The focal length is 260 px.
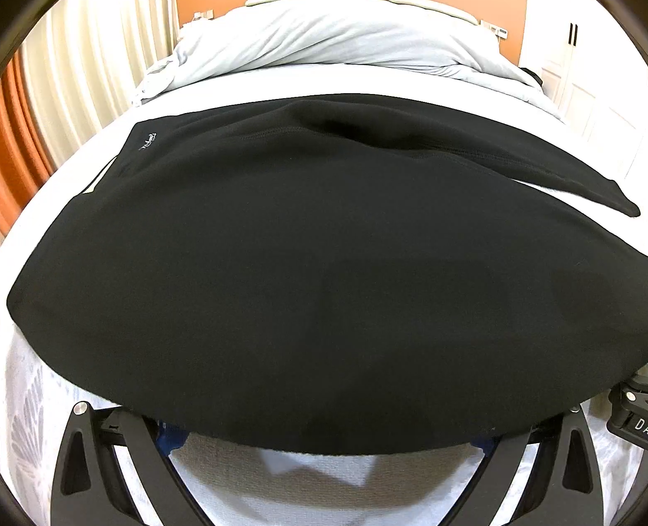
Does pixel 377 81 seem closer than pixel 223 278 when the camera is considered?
No

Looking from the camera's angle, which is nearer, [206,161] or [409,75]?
[206,161]

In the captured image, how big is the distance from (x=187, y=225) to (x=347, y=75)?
0.54m

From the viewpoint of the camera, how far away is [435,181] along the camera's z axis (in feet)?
0.52

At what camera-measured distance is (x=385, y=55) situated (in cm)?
58.3

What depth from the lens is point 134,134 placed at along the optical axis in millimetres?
255

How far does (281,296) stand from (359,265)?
38 millimetres

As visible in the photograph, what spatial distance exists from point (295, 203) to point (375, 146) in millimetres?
97

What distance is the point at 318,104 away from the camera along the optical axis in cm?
18.0

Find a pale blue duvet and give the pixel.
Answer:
[325,40]

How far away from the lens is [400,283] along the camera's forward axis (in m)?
0.11

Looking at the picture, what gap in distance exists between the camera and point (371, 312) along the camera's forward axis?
0.10 metres

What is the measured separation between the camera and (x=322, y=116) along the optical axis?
180mm

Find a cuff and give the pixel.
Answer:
(624,208)

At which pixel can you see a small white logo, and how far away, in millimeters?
(149, 141), 240 millimeters

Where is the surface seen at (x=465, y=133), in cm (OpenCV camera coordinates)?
(13.1, -12.1, 19.1)

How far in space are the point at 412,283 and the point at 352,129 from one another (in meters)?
0.14

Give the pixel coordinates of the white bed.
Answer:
(37, 415)

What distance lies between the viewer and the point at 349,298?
0.10 meters

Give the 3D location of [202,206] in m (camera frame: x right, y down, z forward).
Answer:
(-0.076, -0.036, 0.147)

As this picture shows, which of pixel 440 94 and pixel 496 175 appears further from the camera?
pixel 440 94
